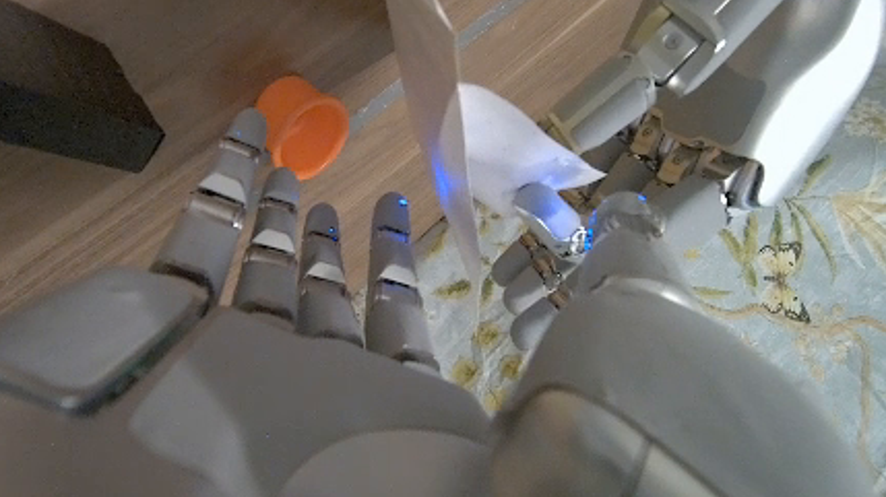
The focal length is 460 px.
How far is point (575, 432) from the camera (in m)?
0.05
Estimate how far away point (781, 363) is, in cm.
47.4
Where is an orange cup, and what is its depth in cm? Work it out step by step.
Pixel: (308, 116)
Endpoints: (256, 101), (338, 152)
Apparent span = sqrt((338 - 256)^2 + (152 - 101)^2) = 97 px
True span ≈ 6.0 cm
Distance = focal length * true span / apparent span = 460 * 6.0 / 97 = 28.5 cm
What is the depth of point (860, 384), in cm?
46.1
